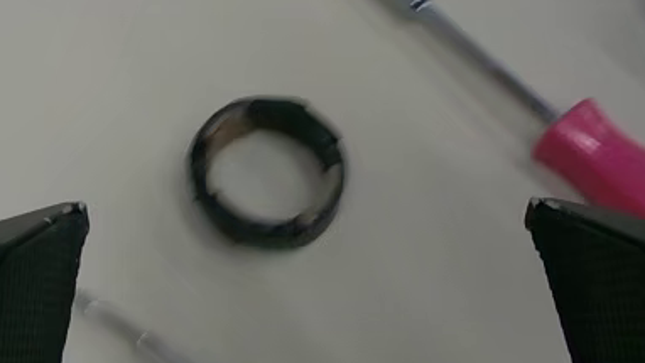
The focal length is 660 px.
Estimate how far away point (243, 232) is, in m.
0.18
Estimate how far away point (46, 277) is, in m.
0.09
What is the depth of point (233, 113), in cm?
19.7
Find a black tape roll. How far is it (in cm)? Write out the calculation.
Pixel: (284, 115)
Edge pixels: (189, 173), (345, 173)
Size in the image = 345 - 189 = 156 px
True size ≈ 4.4 cm
Depth = focal length * true size / size in the image = 660 * 4.4 / 156 = 18.6 cm
